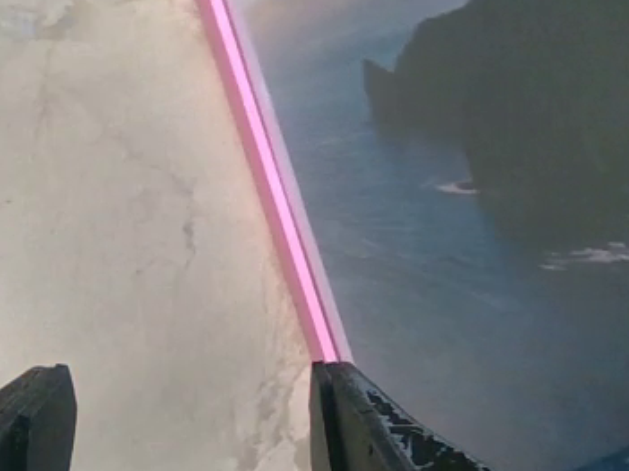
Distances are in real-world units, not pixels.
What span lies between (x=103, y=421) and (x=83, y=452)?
0.02 metres

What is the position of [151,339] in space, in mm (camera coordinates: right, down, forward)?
(-83, 53, 384)

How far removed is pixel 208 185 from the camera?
0.41 meters

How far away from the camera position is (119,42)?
0.38 metres

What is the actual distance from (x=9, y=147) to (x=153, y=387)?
0.14 meters

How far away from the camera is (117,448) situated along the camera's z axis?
368 mm

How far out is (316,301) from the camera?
0.45 m

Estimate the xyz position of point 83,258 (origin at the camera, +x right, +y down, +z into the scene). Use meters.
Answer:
(-0.112, 0.011, 0.362)

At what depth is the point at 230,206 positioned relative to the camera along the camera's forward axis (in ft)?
1.39

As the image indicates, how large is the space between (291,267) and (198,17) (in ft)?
0.49

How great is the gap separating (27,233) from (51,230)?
0.039ft

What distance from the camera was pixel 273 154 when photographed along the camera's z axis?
43.6 cm

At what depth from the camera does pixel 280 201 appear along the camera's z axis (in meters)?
0.44

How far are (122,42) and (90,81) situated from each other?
29mm

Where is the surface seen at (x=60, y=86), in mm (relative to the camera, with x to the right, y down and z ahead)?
(-122, -71, 360)

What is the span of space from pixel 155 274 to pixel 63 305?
0.05 m

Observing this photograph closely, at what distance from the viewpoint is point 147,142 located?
39.0 cm

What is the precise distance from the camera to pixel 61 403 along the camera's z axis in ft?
0.43
